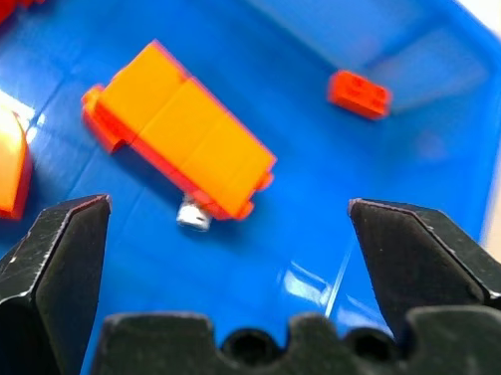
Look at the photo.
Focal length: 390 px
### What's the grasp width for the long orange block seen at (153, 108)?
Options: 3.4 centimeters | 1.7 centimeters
3.4 centimeters

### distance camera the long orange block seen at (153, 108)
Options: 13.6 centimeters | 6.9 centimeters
13.6 centimeters

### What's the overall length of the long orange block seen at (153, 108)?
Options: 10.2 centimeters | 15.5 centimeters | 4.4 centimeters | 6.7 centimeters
6.7 centimeters

